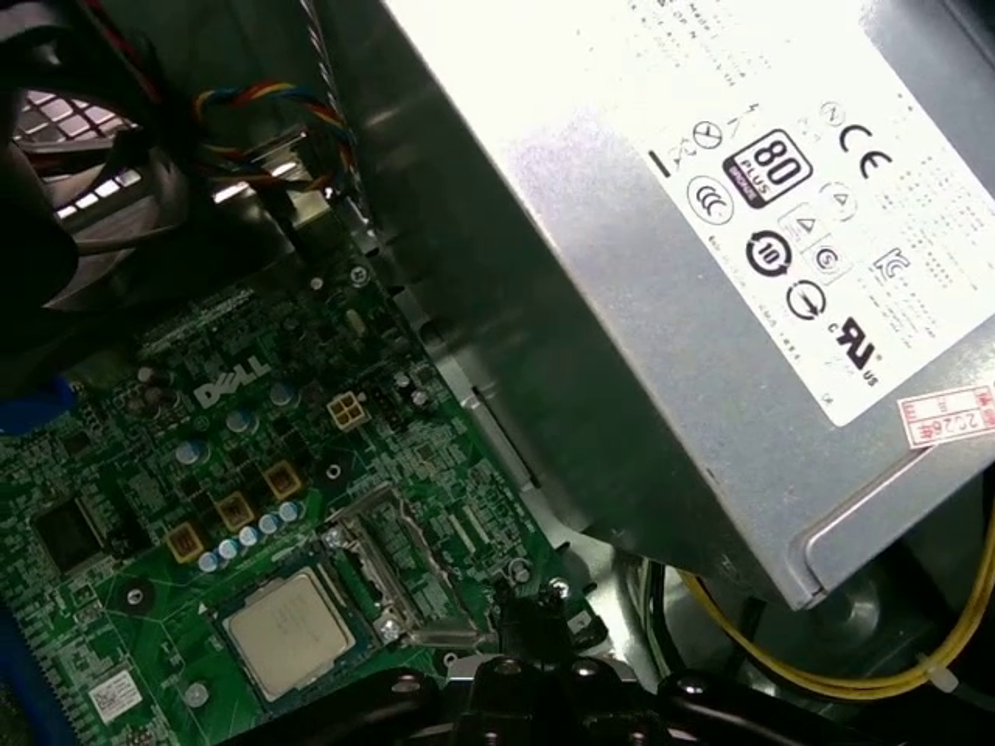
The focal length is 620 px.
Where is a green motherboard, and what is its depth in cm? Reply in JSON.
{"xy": [265, 516], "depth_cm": 20.2}
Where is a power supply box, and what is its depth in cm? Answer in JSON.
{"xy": [689, 226], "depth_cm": 8.6}
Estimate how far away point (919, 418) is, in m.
0.084
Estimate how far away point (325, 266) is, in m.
0.226
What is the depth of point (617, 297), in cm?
8.4
